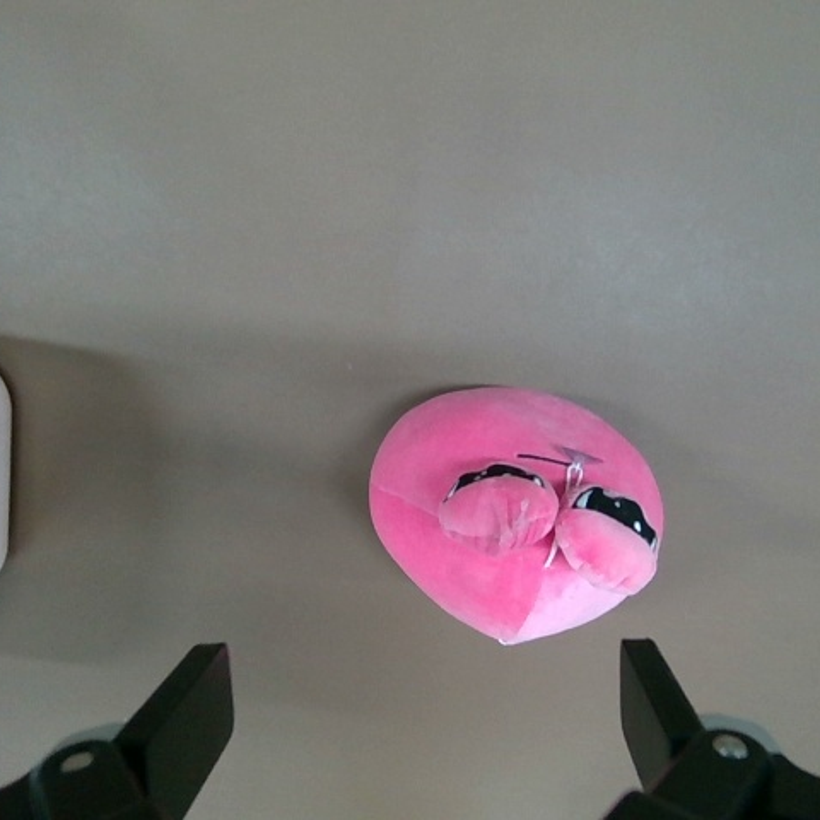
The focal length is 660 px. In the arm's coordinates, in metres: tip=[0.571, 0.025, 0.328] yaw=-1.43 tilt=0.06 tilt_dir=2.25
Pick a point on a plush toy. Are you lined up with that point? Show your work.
Plush toy: at (518, 508)
Spot straight below the gripper: (463, 485)
Offset right in the picture ≈ 0.026 m
Offset up in the picture ≈ -0.004 m
Picture right, in the arm's axes = (cos(yaw), sin(yaw)) = (cos(-1.43), sin(-1.43)) = (0.140, -0.990)
Picture up, in the arm's axes = (-sin(yaw), cos(yaw)) = (0.990, 0.140)
Move = offset right × picture right + offset up × picture up = 0.026 × (0.140, -0.990) + (-0.004) × (0.990, 0.140) = (0.000, -0.026) m
Goal = tip + move = (0.571, 0.025) + (0.000, -0.026) = (0.571, -0.001) m
Distance to move = √(0.000² + (-0.026)²) = 0.026 m
Lined up (within 0.02 m)? 0.026 ≥ 0.02, so no
